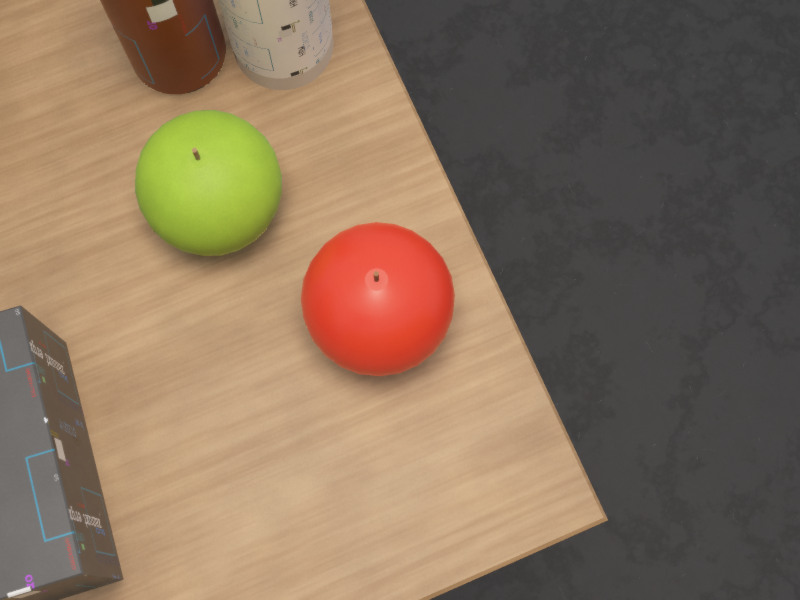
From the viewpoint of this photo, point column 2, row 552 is 51 cm away.
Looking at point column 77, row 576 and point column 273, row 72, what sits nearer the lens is point column 77, row 576.
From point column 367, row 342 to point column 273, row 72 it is 17 cm.
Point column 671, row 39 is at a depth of 149 cm.
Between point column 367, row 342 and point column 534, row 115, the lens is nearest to point column 367, row 342.
